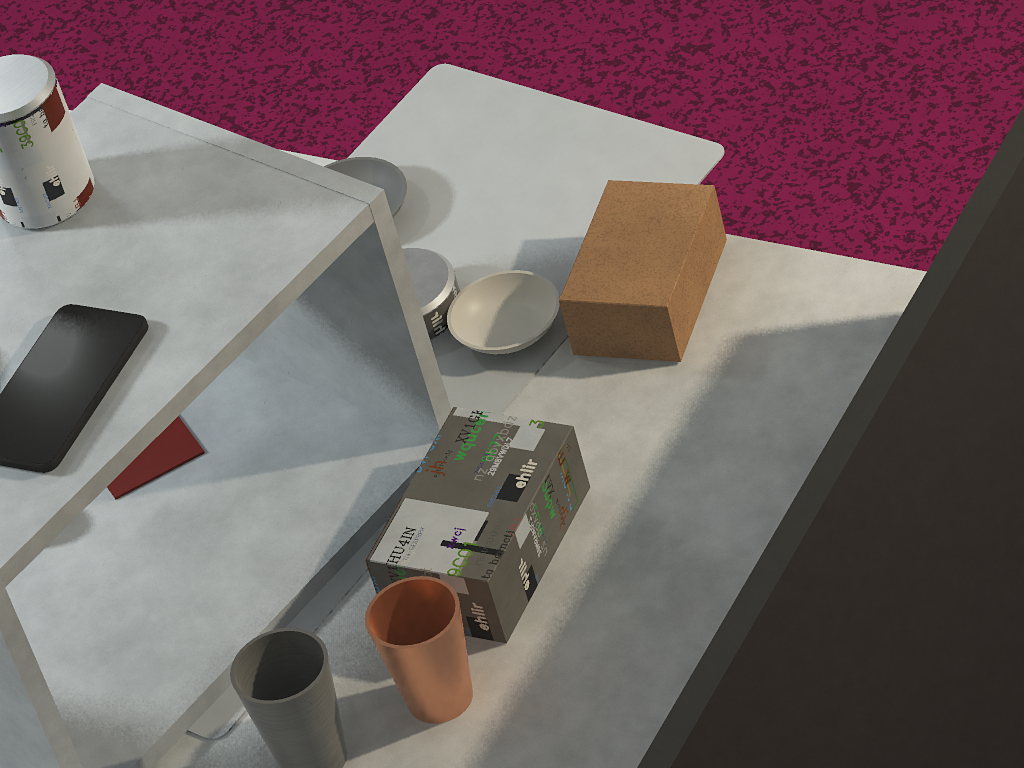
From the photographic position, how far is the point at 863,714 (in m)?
2.721

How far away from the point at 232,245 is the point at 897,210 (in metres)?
1.322

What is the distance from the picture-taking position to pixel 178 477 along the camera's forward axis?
3042 millimetres

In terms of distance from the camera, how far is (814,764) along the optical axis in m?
2.661

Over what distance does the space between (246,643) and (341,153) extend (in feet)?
4.725

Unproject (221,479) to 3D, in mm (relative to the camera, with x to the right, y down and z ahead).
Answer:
(-220, 72, 3031)

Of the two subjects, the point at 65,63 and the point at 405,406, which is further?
the point at 65,63

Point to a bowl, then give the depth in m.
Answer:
(503, 311), 3.120 m

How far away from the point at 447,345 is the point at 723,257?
0.742 ft

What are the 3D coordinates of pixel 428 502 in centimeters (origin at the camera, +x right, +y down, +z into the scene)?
(-6.1, 8.6, 289.8)

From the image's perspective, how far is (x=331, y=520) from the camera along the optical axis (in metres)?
2.974

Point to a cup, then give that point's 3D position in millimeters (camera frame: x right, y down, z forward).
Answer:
[291, 698], at (-151, 216, 2740)

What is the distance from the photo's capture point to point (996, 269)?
9.134ft

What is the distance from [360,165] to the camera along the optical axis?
3.261 meters

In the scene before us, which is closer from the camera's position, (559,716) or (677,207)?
(559,716)

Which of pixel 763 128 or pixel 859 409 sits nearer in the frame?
pixel 859 409

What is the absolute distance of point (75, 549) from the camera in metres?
3.009

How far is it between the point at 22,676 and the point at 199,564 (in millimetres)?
286

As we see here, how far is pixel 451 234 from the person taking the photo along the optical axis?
3.204m
